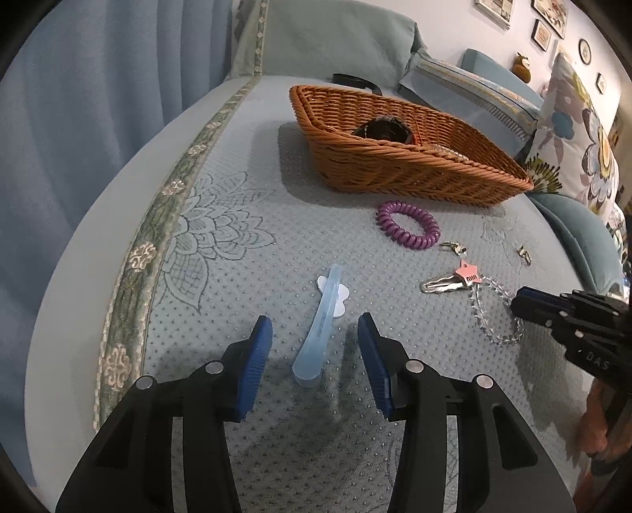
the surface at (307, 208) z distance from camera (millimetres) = 194
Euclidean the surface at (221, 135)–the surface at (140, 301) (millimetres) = 251
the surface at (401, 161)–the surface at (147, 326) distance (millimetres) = 207
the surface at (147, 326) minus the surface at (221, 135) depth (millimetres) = -164
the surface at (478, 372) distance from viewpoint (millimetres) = 120
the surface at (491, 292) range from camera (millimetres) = 163
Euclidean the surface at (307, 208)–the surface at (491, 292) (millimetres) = 170
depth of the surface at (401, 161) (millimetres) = 164
